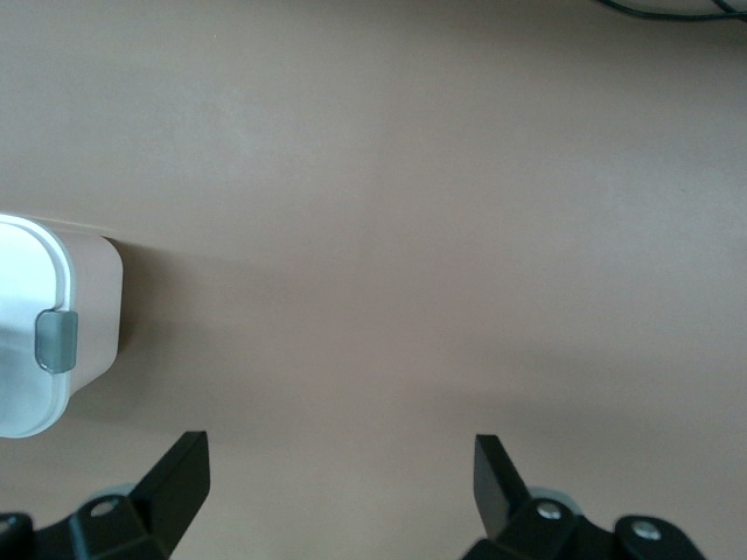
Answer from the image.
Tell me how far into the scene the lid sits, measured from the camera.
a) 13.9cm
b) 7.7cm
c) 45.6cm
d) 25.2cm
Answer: c) 45.6cm
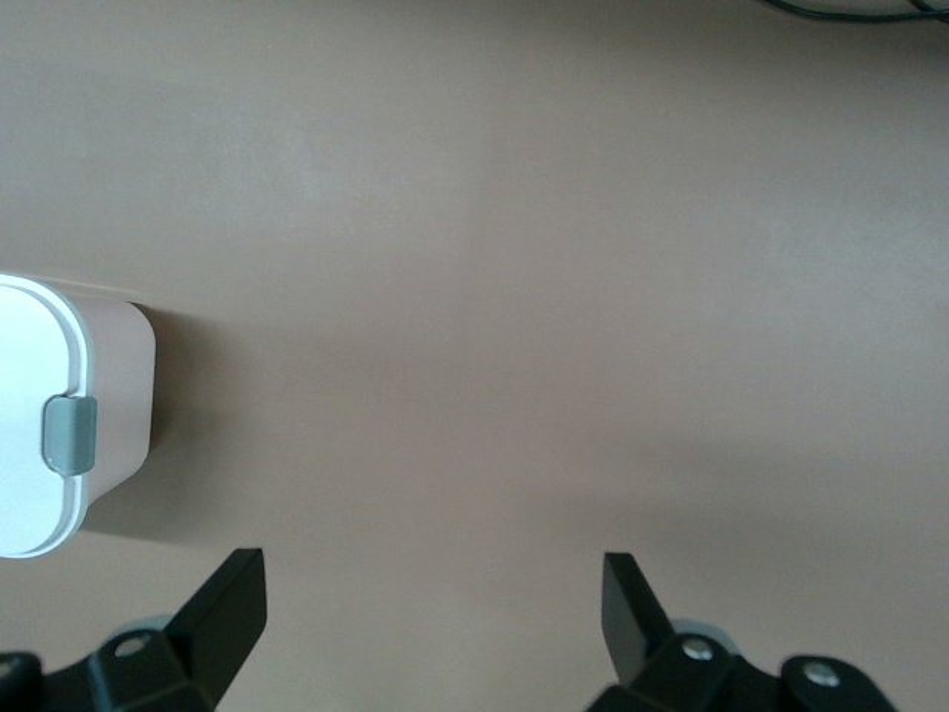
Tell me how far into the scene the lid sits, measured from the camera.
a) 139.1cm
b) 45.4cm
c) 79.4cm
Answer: b) 45.4cm
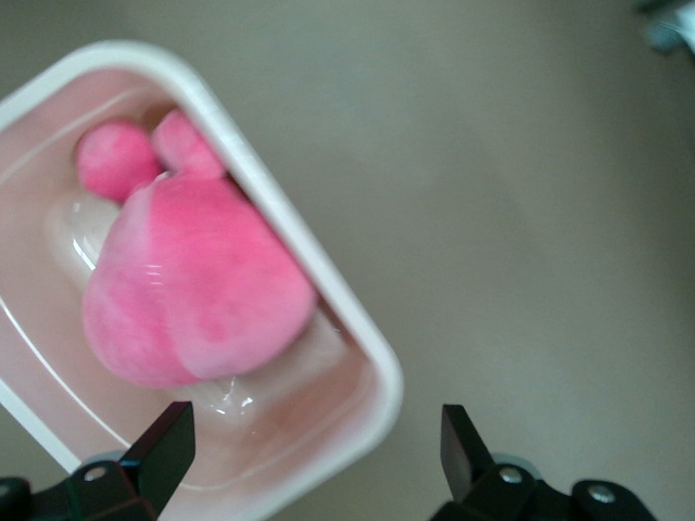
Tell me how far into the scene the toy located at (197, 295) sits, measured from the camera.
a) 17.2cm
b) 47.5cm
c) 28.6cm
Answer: c) 28.6cm
